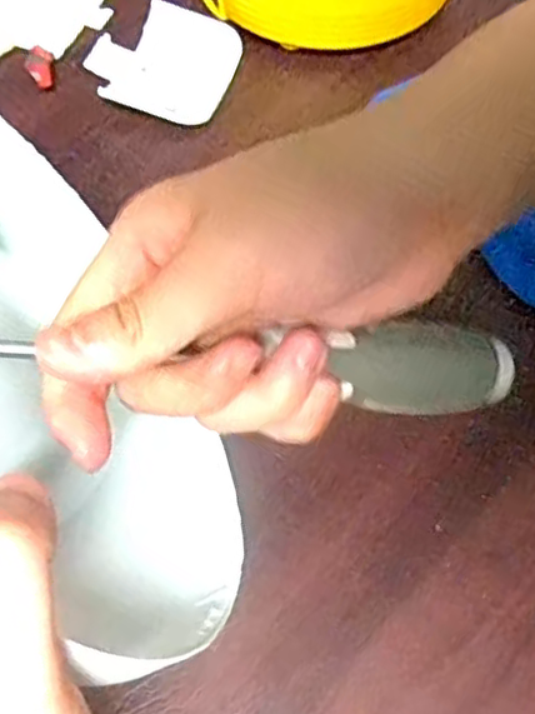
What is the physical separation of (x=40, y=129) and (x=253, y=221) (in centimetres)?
27.9

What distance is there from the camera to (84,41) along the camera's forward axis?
18.23 inches

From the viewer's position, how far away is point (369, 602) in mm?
300

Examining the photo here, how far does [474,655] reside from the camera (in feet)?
0.955

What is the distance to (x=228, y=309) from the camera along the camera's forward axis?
7.65 inches

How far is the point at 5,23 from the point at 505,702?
1.443 feet

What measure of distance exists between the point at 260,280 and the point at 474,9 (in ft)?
1.267

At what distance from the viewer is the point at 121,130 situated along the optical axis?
42.7 centimetres

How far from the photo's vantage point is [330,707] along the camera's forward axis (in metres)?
0.282

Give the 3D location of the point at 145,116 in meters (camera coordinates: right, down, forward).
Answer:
(-0.065, -0.128, 0.428)

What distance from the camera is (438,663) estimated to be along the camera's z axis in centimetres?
28.9

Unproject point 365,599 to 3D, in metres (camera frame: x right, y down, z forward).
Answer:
(0.037, 0.093, 0.300)

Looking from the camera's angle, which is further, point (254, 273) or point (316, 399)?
point (316, 399)

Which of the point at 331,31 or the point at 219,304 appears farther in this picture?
the point at 331,31

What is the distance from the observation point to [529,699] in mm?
283

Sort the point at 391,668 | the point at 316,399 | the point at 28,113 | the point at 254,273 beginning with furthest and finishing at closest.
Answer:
1. the point at 28,113
2. the point at 391,668
3. the point at 316,399
4. the point at 254,273

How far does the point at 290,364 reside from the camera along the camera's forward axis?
216 mm

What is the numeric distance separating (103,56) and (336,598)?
1.077ft

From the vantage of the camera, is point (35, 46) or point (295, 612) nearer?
point (295, 612)

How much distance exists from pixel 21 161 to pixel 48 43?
18.6 centimetres

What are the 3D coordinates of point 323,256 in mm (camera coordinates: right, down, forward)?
(14, -25, 196)

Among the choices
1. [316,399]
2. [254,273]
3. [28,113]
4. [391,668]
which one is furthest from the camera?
[28,113]

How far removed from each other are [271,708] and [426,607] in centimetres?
6.9
